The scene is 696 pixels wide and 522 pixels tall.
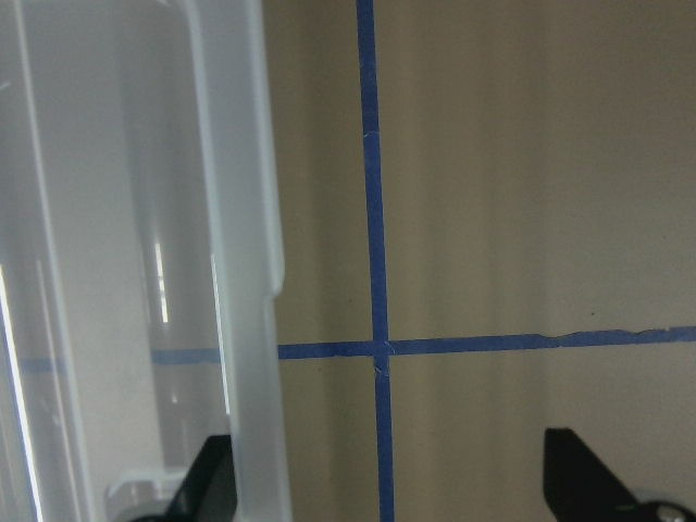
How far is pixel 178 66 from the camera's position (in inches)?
11.81

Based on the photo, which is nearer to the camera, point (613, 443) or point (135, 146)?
point (135, 146)

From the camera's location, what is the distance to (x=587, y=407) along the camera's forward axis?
13.04 inches

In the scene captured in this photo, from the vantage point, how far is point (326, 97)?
30.2 cm

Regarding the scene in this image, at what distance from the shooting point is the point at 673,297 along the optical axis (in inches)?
12.59

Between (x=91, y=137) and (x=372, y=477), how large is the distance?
0.283 metres

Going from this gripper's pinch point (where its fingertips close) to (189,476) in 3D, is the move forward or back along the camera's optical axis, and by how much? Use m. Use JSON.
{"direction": "back", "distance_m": 0.038}

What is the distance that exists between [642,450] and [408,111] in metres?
0.273

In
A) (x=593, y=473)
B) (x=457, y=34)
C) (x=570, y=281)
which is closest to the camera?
(x=593, y=473)

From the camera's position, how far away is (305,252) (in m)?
0.317

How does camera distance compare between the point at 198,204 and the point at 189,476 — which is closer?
the point at 189,476

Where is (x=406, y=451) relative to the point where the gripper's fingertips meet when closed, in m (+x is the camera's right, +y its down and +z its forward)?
(0.024, 0.070, 0.177)

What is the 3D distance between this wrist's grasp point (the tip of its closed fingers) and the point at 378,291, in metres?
0.165

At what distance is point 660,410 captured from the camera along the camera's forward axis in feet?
1.087

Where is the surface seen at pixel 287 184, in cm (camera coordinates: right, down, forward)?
(-4.1, -4.5, 31.0)

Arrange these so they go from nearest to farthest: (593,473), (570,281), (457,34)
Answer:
(593,473), (457,34), (570,281)

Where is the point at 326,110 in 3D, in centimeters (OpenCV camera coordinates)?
(-1.7, -8.9, 30.4)

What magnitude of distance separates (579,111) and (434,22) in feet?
0.334

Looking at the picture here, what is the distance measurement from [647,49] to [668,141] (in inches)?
2.22

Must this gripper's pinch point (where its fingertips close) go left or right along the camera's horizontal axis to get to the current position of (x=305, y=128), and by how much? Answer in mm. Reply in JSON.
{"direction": "left", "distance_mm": 41}

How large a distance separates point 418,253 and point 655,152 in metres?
0.157

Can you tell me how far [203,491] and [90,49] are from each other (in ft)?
0.929

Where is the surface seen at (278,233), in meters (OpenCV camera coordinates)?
(-0.047, -0.015, 0.315)

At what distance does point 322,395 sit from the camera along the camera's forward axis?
0.331 meters

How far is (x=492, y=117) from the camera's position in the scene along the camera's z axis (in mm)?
304

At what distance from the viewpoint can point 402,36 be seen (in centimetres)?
29.7

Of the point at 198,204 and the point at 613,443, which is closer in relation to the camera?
the point at 198,204
